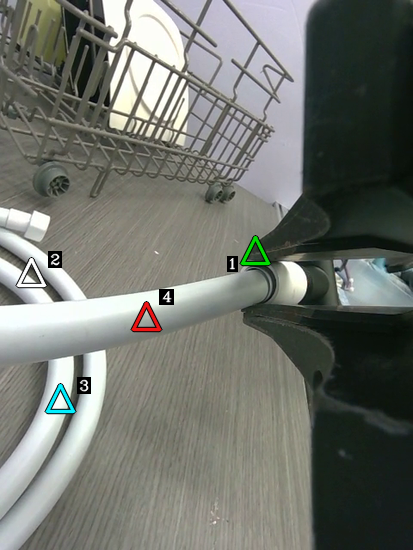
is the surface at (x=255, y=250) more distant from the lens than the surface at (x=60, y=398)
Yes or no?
no
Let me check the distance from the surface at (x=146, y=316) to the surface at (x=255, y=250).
It comes to 0.05 metres.
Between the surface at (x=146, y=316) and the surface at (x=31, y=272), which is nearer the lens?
That would be the surface at (x=146, y=316).
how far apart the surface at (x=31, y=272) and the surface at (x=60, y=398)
Around 0.12 metres.
